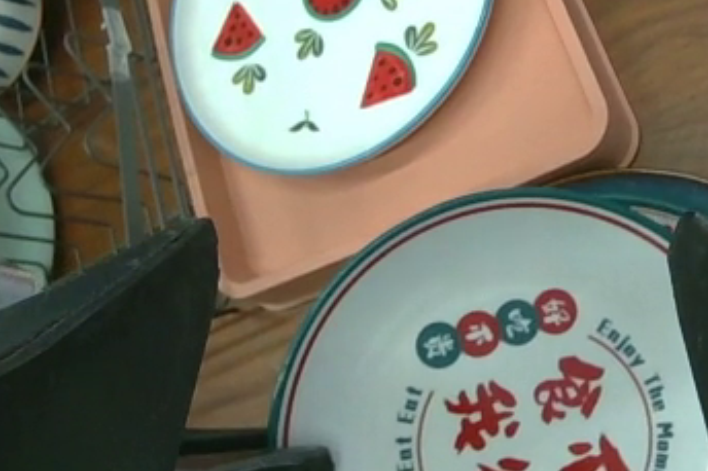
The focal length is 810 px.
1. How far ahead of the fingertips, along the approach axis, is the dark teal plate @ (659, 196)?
11.8 cm forward.
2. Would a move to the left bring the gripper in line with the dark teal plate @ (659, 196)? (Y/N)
N
